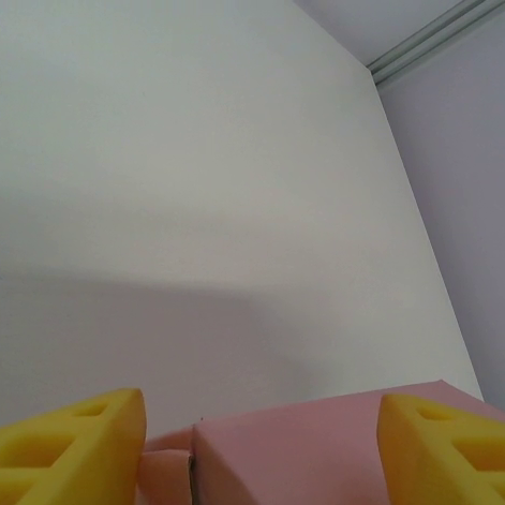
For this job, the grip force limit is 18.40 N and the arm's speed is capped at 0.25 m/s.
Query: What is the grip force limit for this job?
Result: The grip force limit is 18.40 N.
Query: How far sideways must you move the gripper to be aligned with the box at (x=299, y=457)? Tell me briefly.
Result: I'd say 0.7 cm to the right.
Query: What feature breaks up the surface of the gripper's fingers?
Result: The fingers have open cut-out holes separated by ribs.
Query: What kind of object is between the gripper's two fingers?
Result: A pinkish-red box
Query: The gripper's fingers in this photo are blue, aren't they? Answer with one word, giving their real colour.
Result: Yellow
